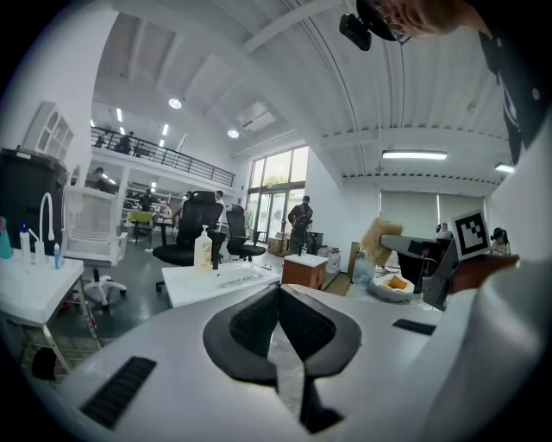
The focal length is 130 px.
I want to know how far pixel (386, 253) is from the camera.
0.21 m
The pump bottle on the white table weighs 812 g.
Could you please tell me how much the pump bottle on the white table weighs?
The pump bottle weighs 812 g.
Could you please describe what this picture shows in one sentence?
A fisheye view past a dark gripper shows a bright, high-ceilinged workspace with white tables, office chairs, several people and an upper level with a railing.
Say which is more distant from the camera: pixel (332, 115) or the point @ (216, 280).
pixel (332, 115)
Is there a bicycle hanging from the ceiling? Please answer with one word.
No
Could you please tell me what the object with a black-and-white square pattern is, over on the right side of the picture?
It is a flat panel with a printed square marker on it.
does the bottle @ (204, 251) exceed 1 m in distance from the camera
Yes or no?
no
